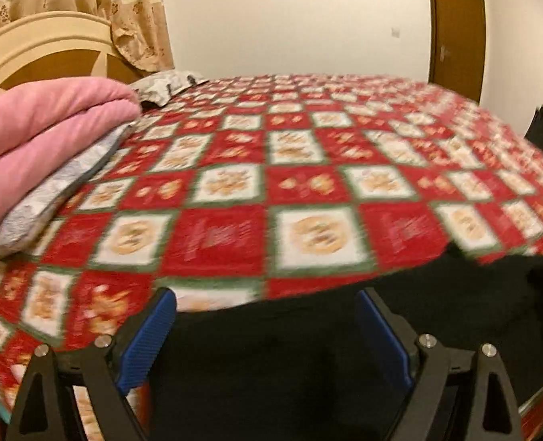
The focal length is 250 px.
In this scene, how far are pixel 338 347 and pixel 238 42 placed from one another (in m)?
2.32

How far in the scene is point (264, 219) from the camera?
251mm

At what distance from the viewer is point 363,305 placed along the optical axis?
96 mm

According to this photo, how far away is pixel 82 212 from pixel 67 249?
7.6 centimetres

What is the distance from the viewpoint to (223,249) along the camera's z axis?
22.1cm

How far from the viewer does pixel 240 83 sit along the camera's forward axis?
100.5 centimetres

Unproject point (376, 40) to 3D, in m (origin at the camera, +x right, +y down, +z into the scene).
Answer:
(1.024, -1.734, 1.722)

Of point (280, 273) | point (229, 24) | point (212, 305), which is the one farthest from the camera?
point (229, 24)

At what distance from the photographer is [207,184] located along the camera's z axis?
307 mm

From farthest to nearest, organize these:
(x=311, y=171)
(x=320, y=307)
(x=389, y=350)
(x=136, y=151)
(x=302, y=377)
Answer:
(x=136, y=151) > (x=311, y=171) > (x=320, y=307) > (x=302, y=377) > (x=389, y=350)

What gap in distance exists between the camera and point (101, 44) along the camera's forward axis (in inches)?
27.11

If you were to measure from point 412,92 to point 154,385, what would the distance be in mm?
1312

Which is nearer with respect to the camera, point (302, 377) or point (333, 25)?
point (302, 377)

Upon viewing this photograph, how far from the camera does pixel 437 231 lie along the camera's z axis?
0.736 ft

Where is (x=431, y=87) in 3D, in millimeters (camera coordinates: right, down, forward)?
(944, -779, 1050)

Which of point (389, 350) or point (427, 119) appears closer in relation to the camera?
point (389, 350)

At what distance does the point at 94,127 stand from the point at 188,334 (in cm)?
46.7

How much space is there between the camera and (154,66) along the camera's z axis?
1126mm

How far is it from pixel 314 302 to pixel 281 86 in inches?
36.36

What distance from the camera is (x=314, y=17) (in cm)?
160.5

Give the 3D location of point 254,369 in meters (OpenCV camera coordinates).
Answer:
(-0.009, 0.088, 0.126)

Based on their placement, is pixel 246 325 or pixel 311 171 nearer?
pixel 246 325

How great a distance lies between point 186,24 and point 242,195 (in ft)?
7.36
